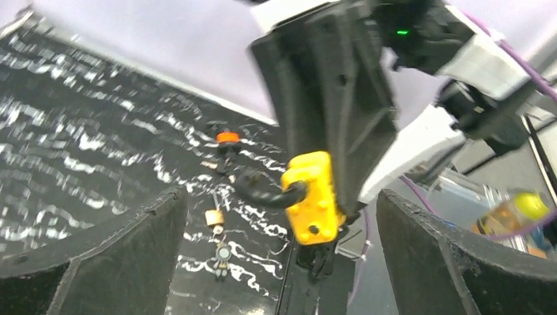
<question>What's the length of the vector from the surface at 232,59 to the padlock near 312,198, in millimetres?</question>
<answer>I'd say 674 mm.</answer>
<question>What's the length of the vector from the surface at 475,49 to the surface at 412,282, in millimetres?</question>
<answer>I'd say 344 mm.</answer>
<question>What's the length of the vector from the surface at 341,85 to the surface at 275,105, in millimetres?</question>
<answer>I'd say 50 mm.</answer>
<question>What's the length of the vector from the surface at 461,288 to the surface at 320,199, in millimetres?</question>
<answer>I'd say 120 mm.</answer>
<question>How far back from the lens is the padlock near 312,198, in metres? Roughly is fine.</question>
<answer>About 0.20 m.</answer>
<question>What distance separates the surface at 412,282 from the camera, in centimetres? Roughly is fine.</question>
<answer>The depth is 11 cm.</answer>
